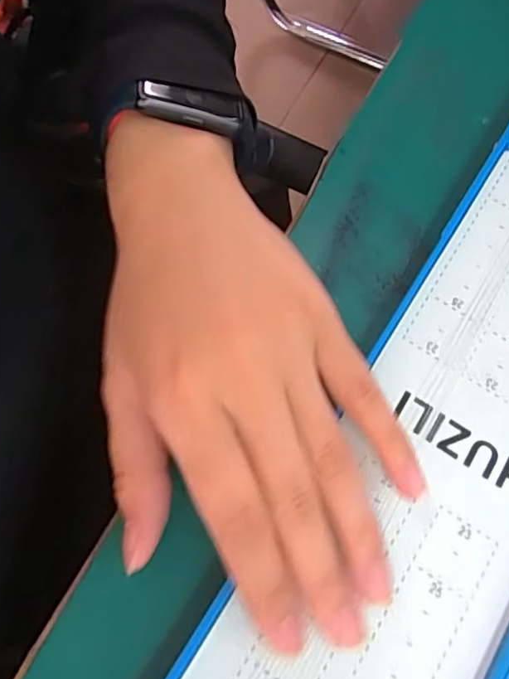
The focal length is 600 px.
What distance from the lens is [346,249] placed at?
0.785 ft

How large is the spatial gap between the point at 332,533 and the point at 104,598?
8.3 centimetres

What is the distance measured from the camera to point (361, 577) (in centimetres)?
19.5

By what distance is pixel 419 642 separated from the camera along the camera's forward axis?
20.6 centimetres

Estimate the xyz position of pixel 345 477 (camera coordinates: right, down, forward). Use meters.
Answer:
(0.031, 0.041, 0.197)

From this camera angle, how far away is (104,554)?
233 millimetres

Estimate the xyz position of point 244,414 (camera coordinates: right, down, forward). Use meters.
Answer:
(0.000, 0.020, 0.191)

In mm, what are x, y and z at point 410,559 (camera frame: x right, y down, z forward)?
(55, 71, 210)

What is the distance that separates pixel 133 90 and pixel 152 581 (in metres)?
0.171

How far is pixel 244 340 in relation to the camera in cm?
19.3

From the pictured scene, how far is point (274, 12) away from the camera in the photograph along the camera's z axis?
107.5 centimetres

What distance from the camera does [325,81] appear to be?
1.116 m

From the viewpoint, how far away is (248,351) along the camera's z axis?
19.3 centimetres

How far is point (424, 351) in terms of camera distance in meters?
0.220

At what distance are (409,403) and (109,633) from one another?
122mm
